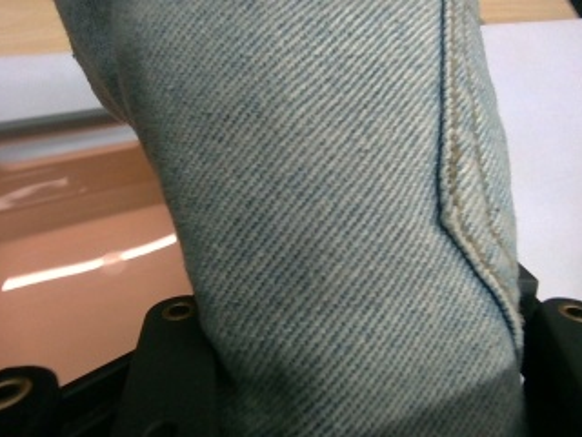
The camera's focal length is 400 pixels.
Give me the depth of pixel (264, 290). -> 0.062 m
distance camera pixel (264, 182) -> 0.061 m
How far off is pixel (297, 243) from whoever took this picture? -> 0.060 m
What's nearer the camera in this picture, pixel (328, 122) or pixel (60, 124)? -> Pixel (328, 122)
